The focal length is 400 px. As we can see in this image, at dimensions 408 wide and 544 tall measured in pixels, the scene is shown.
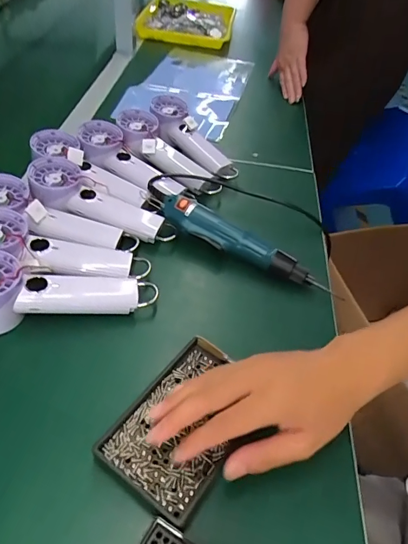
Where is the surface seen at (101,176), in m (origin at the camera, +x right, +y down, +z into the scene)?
(-0.138, -0.129, 0.541)

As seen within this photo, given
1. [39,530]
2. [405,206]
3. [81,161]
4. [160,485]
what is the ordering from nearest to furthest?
[160,485] → [39,530] → [81,161] → [405,206]

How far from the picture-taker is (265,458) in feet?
0.97

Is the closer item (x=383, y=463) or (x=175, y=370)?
(x=175, y=370)

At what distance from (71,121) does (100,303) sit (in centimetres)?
84.6

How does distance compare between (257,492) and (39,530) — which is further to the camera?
(39,530)

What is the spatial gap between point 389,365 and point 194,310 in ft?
0.68

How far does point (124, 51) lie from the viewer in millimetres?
946

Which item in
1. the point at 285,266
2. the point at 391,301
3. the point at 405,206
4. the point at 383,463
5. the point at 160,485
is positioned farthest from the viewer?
the point at 405,206

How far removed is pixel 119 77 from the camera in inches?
37.24

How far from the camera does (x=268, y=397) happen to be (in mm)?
301

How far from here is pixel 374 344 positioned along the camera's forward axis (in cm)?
35.9

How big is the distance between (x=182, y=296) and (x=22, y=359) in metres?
0.18

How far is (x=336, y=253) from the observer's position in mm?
1137

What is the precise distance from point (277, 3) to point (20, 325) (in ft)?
5.83

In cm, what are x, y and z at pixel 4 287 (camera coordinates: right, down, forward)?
(-19.2, 1.5, 38.6)

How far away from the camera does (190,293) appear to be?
1.515 ft

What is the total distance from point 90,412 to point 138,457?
11.2 cm

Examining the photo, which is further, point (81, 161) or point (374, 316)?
point (374, 316)

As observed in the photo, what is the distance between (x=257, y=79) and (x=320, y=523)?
33.63 inches

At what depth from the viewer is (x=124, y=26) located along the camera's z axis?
0.92 m

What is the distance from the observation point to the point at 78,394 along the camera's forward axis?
16.44 inches

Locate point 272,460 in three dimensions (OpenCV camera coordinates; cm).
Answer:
(5.1, 14.0, 29.8)
